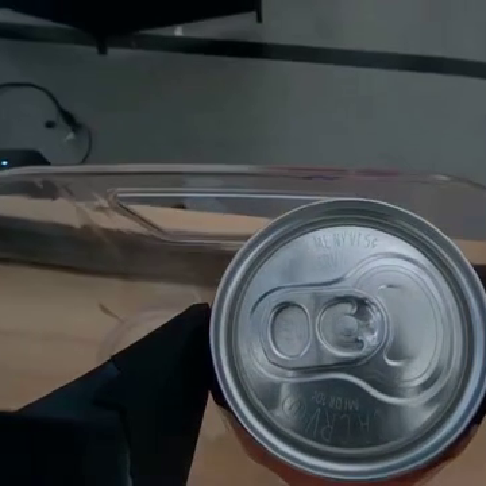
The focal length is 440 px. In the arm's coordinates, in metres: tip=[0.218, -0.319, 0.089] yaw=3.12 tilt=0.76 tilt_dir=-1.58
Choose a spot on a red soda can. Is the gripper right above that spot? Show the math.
Red soda can: pixel (351, 331)
Spot straight below the gripper: (337, 320)
Gap right in the picture ~ 0.001 m
Gap up in the picture ~ -0.007 m
Picture right, in the arm's axes = (cos(yaw), sin(yaw)) = (cos(3.12), sin(3.12)) = (-1.000, 0.022)
Picture up, in the arm's axes = (-sin(yaw), cos(yaw)) = (-0.022, -1.000)
Move = gap right * picture right + gap up * picture up = 0.001 * (-1.000, 0.022) + (-0.007) * (-0.022, -1.000) = (-0.001, 0.007) m
Target = tip + move = (0.218, -0.319) + (-0.001, 0.007) = (0.217, -0.312) m
Distance to move = sqrt((-0.001)**2 + 0.007**2) = 0.007 m
Lined up (within 0.02 m)? 0.007 < 0.02, so yes
